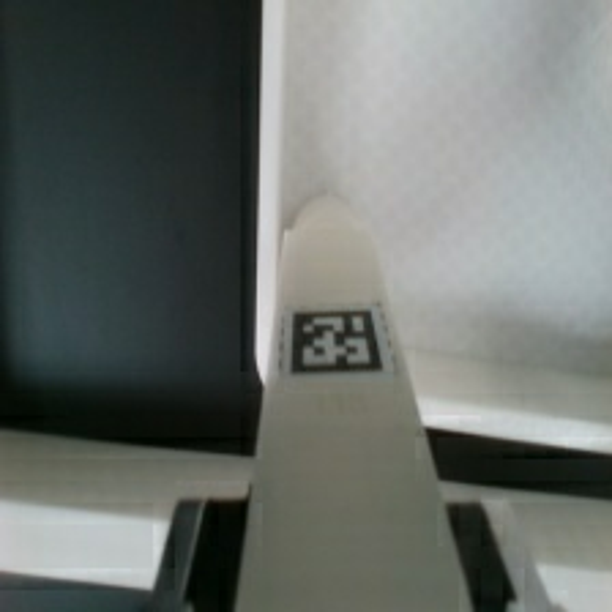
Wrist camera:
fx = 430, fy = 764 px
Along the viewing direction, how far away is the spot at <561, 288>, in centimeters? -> Around 18.6 centimeters.
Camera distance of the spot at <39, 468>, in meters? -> It's roughly 0.172 meters from the lens.
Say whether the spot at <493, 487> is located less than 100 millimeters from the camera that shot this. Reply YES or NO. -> NO
